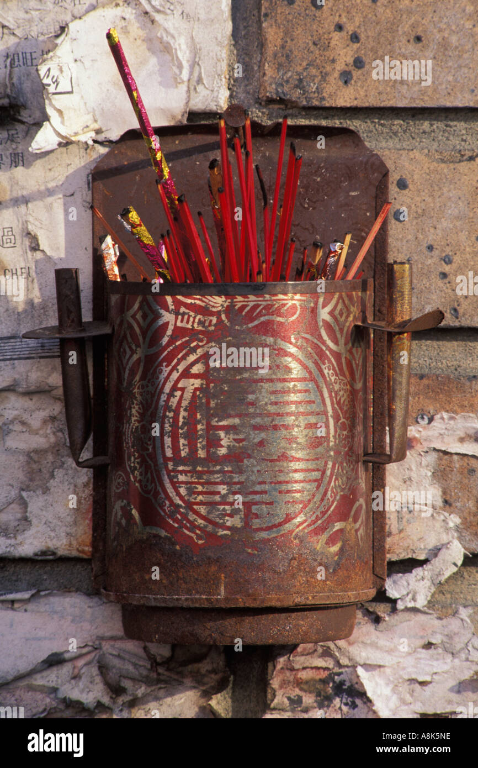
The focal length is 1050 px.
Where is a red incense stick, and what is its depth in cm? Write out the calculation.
Pixel: (250, 176)
Endpoints: (247, 113), (256, 254)
Apparent size = √((256 − 247)² + (254 − 113)²) = 141 px
Physical size ≈ 4.7 cm
Distance from the camera = focal length × physical size ÷ apparent size = 1050 × 4.7 ÷ 141 = 35.0 cm
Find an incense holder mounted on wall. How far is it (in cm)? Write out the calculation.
Pixel: (240, 409)
Endpoints: (228, 643), (255, 124)
Apparent size = √((255 − 228)² + (643 − 124)²) = 520 px
Physical size ≈ 17.0 cm
Distance from the camera = focal length × physical size ÷ apparent size = 1050 × 17.0 ÷ 520 = 34.3 cm
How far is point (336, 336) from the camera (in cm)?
34.7
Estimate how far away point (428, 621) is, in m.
0.395
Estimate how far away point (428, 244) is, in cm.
39.5
